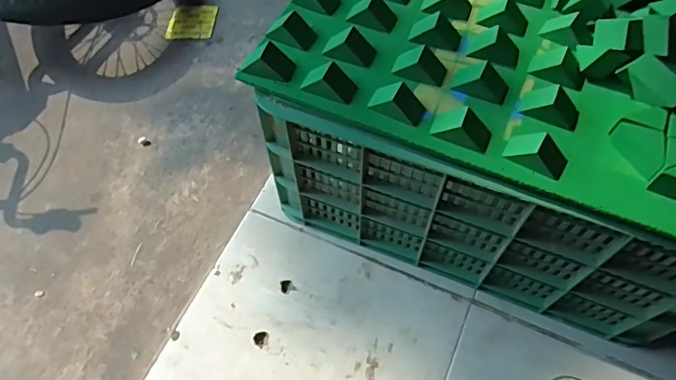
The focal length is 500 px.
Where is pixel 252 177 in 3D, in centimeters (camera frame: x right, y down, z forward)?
(-17.4, -2.5, 100.9)

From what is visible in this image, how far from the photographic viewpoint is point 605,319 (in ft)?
2.322

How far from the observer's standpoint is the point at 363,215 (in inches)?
28.26

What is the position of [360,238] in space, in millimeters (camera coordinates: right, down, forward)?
(36, 78, 795)

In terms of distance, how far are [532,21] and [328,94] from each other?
287 mm

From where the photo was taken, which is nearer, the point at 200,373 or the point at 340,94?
the point at 340,94

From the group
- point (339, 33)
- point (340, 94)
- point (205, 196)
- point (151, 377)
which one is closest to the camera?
point (340, 94)

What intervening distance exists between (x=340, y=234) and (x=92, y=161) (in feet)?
2.053

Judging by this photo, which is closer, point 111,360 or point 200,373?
point 200,373

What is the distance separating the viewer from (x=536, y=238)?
1.924 feet

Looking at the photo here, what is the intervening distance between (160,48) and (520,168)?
1.059m

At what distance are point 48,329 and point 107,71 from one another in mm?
650

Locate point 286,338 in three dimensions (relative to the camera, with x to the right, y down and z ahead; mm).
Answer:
(-77, 225, 748)

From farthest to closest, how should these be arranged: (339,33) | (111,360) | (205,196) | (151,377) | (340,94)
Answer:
(205,196) > (111,360) > (151,377) > (339,33) > (340,94)

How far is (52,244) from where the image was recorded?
991 mm

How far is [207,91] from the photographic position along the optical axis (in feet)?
3.774

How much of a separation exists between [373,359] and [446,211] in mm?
262

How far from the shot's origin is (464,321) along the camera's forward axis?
0.754 meters

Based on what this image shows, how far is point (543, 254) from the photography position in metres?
0.630

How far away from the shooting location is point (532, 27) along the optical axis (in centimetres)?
61.3

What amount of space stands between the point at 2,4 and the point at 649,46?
1.220 metres

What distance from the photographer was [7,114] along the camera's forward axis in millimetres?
1201

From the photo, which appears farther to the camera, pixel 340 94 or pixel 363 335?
pixel 363 335
